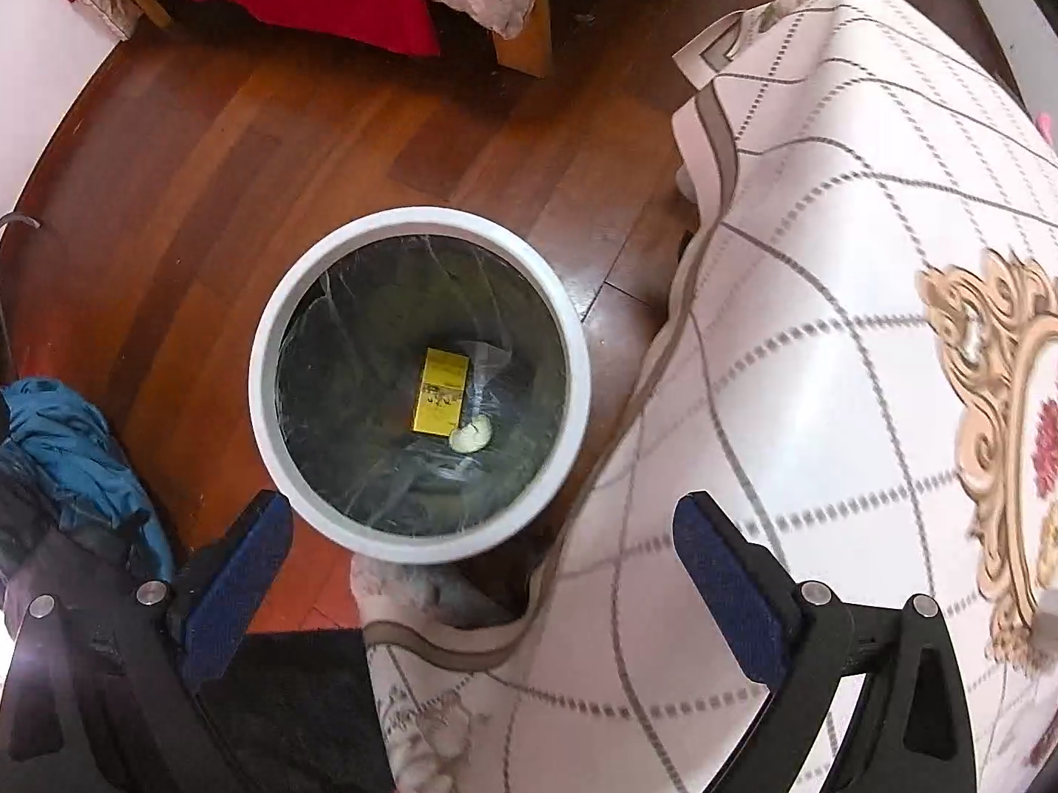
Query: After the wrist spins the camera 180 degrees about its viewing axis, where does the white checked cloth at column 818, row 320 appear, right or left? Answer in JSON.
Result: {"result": "left"}
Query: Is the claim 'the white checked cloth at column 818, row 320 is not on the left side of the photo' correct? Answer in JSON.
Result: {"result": "yes"}
